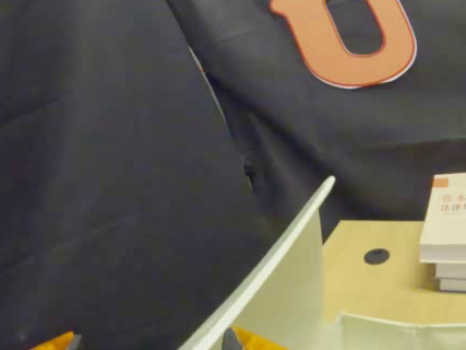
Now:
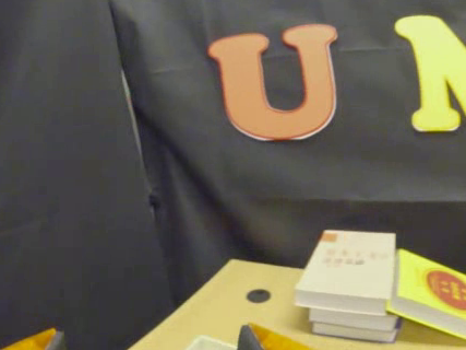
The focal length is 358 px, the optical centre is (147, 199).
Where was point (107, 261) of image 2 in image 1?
[216, 242]
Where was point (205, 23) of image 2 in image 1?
out of view
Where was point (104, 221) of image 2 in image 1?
[206, 201]
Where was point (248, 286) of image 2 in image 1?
[363, 247]
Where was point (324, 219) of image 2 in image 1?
[431, 163]
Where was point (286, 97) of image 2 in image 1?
[364, 41]
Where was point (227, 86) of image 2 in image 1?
[301, 40]
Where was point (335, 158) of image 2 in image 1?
[427, 96]
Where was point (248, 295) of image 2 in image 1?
[365, 258]
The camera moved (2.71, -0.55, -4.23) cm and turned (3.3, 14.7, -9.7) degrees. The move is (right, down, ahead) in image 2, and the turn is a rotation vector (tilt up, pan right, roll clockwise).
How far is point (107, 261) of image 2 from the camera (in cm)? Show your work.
Match in image 1: (216, 242)
Lens distortion: too large to triangulate
Estimated depth: about 101.5 cm
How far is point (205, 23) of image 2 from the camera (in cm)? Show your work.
Match in image 1: out of view, so can't triangulate
Estimated depth: about 83.6 cm
